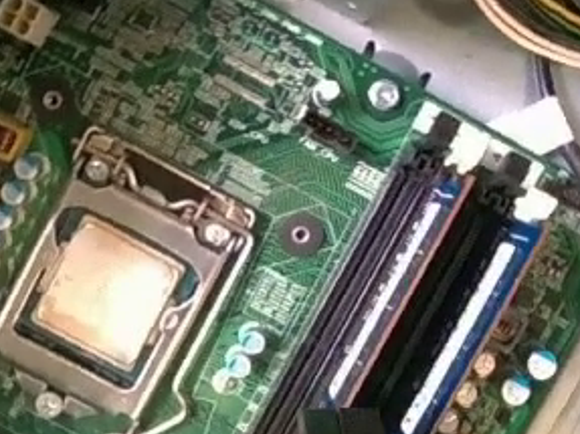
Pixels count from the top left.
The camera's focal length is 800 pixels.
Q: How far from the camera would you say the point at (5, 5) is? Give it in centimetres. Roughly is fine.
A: Approximately 20 centimetres.
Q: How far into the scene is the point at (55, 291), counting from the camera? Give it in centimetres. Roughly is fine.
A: Close to 21 centimetres.
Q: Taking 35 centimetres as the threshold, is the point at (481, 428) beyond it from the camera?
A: no
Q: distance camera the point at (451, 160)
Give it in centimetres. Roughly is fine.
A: Approximately 20 centimetres.
